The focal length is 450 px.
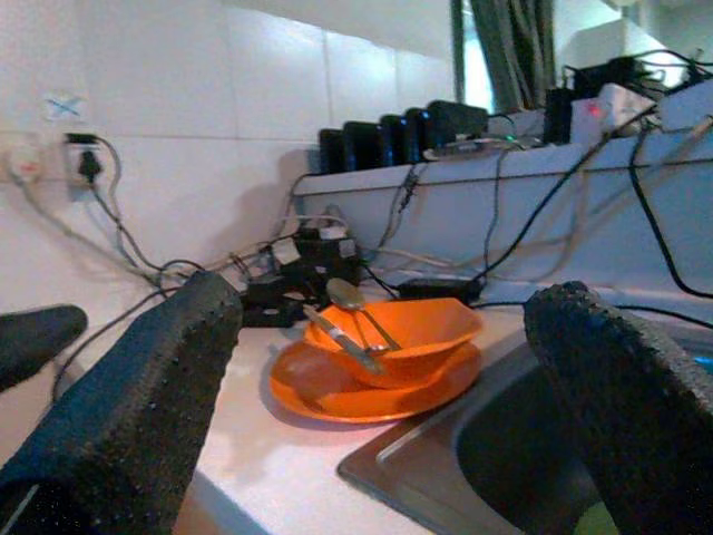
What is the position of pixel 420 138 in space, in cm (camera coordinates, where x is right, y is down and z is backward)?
(12.2, -23.4, -84.3)

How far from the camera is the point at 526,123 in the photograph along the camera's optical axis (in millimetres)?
962

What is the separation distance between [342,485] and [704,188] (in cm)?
49.8

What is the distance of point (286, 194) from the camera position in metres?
1.030

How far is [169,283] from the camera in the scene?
33.20 inches

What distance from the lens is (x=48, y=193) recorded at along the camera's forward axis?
700mm

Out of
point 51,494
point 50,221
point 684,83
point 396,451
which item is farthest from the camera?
point 50,221

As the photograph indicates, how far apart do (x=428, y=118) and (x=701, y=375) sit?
80.0 centimetres

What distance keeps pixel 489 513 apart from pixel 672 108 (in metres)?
0.475

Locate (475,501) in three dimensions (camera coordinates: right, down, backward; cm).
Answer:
(7.8, 15.6, -29.0)

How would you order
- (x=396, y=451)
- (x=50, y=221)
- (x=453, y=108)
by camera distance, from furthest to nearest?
(x=453, y=108) > (x=50, y=221) > (x=396, y=451)

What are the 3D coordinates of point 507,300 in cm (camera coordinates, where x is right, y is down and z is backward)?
(23.3, 5.9, -68.5)

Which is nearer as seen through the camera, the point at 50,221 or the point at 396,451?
the point at 396,451

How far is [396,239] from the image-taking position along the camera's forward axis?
2.792ft

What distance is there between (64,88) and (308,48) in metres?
0.547

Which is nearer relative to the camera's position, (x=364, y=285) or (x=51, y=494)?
(x=51, y=494)

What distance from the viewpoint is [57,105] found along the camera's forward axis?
2.309 ft

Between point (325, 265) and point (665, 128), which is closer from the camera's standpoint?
point (665, 128)

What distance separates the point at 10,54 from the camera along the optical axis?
0.660 meters

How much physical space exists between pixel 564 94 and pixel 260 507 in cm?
65.9

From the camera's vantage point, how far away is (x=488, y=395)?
431mm

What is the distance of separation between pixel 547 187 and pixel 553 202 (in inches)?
0.86

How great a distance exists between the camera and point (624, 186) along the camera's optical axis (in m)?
0.547
